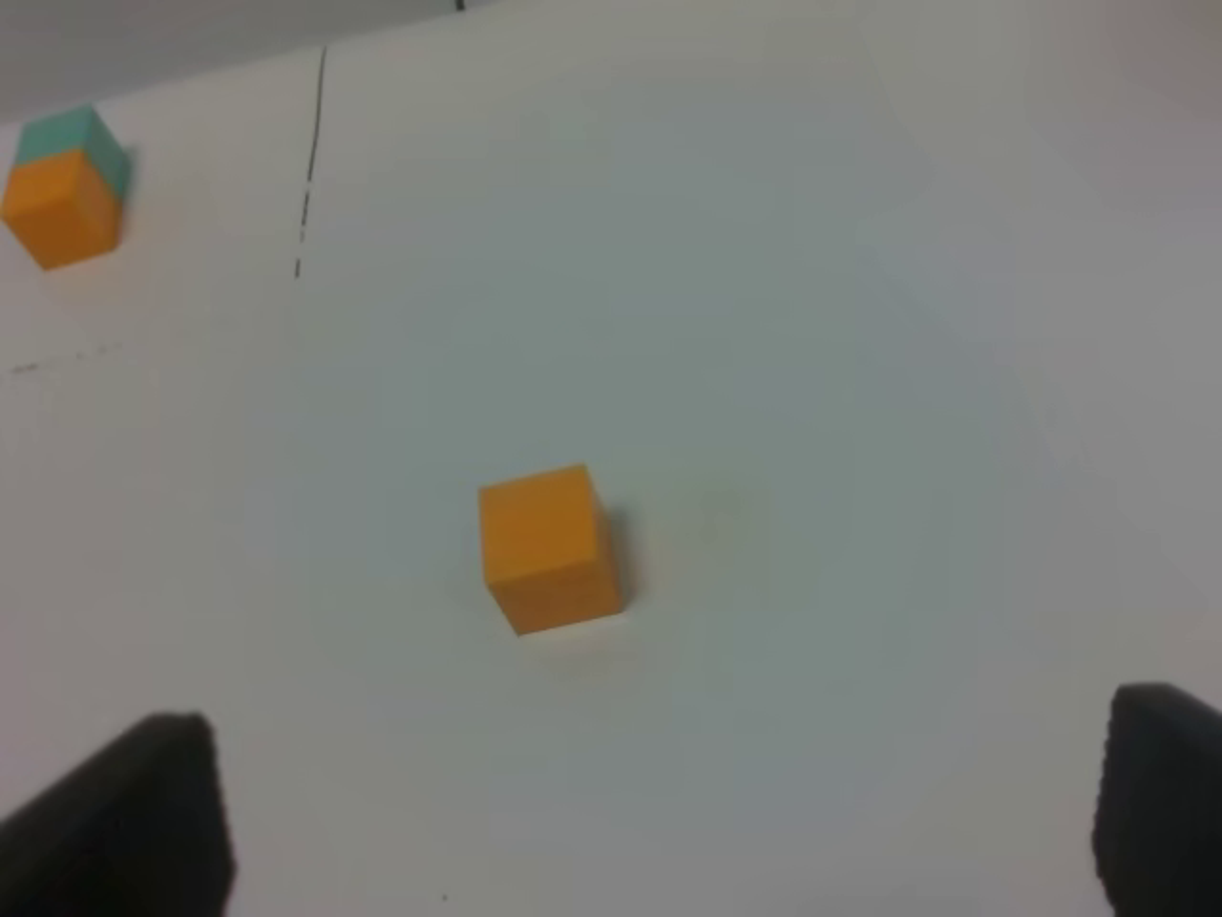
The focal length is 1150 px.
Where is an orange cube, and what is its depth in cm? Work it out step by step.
Location: (550, 547)
Edges: (527, 476), (565, 626)
Apparent size = √((565 − 527)² + (626 − 476)²) = 155 px
Actual size ≈ 5.4 cm
Depth = focal length × actual size ÷ apparent size = 1150 × 5.4 ÷ 155 = 40.1 cm
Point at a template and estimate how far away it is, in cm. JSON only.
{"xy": [62, 191], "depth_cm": 59.0}
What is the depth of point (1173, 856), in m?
0.10
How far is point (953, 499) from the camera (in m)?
0.41
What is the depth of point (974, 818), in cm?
33.9
